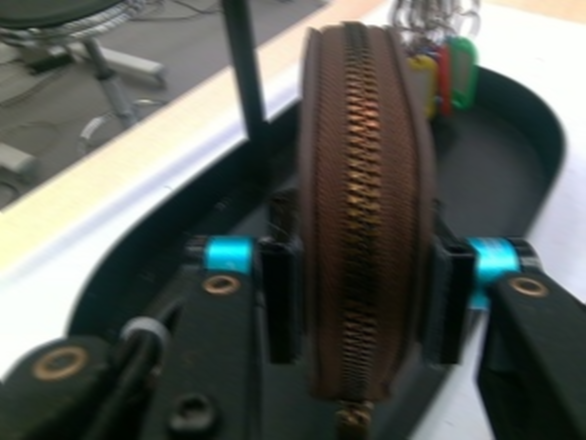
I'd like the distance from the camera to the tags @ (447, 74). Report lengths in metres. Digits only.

0.235

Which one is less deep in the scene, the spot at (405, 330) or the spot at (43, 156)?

spot at (405, 330)

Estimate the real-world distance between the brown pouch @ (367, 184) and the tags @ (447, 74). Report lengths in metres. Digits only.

0.190

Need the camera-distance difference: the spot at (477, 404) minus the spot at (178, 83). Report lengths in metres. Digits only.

-1.400

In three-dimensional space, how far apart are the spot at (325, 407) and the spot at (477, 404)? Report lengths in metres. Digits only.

0.063

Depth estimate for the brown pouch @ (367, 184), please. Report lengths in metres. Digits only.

0.081

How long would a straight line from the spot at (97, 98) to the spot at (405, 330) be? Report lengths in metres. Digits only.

1.730

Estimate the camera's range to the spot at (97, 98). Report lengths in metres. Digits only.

1.558

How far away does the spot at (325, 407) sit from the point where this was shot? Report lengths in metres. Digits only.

0.163

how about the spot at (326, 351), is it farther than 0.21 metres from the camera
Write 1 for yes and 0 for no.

0

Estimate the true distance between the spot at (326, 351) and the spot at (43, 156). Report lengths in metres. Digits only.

1.536

